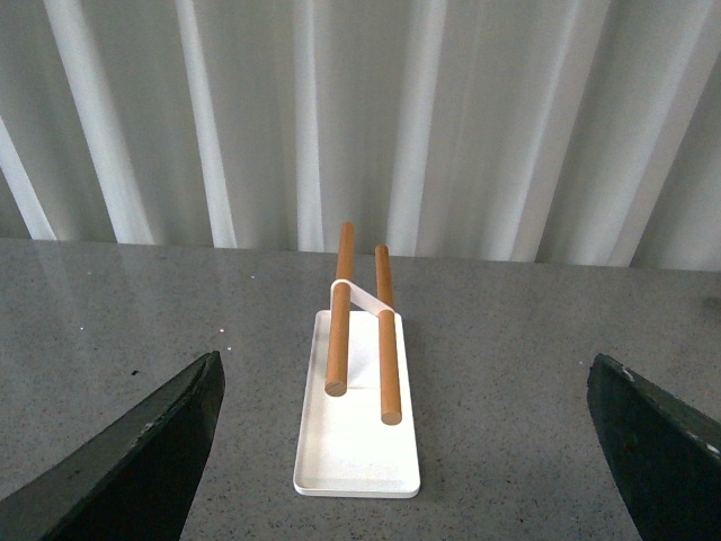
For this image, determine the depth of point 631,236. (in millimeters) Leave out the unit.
710
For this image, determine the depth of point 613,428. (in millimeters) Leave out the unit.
91
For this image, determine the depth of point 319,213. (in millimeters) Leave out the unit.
700
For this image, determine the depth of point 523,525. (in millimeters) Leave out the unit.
355
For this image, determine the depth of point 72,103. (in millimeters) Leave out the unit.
649
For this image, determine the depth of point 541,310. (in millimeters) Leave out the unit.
618
